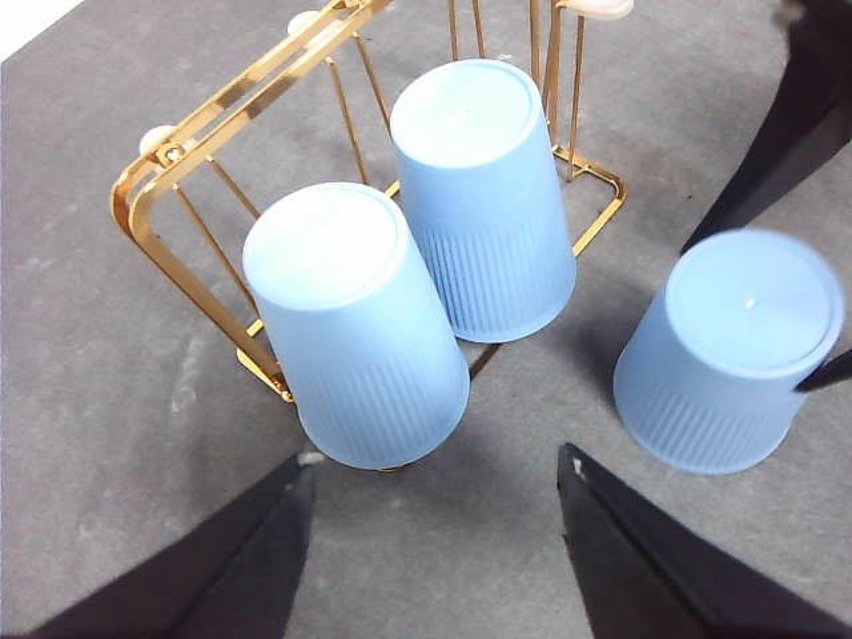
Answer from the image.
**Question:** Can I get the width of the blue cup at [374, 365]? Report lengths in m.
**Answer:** 0.063m

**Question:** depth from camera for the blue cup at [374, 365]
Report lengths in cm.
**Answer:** 21.3cm

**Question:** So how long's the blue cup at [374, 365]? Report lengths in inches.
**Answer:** 4.6in

